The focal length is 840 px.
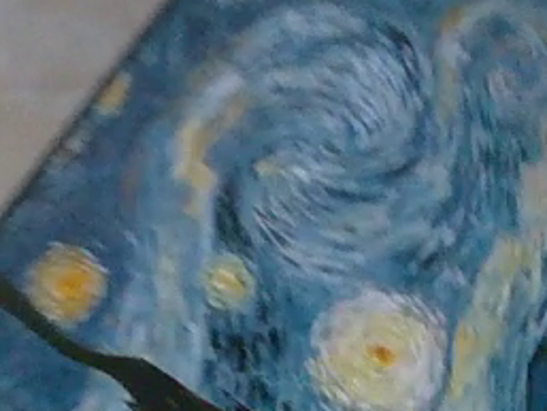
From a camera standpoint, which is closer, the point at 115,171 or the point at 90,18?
the point at 115,171

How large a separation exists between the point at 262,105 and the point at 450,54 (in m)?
0.036

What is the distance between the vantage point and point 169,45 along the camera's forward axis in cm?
15.2

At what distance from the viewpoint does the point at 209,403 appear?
5.48 inches

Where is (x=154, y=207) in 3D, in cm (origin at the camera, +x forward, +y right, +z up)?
(14.5, -2.1, 0.0)

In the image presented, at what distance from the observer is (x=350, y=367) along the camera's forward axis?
144mm

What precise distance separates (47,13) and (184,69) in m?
0.096

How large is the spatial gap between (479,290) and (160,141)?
6.2 centimetres

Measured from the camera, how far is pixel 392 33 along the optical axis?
6.22 inches

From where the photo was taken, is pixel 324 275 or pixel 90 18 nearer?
pixel 324 275

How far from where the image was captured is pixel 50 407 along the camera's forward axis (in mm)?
136

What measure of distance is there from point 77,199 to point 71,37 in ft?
0.325

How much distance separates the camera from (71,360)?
0.452 ft

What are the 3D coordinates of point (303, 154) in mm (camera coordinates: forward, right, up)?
(151, 5, 9)

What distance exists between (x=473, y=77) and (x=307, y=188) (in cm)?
3.8

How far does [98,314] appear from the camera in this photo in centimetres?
14.0

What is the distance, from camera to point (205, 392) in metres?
0.140

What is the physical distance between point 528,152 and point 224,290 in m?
0.061

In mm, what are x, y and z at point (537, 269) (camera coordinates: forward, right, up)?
(152, 46, -11)

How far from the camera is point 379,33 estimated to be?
158 mm
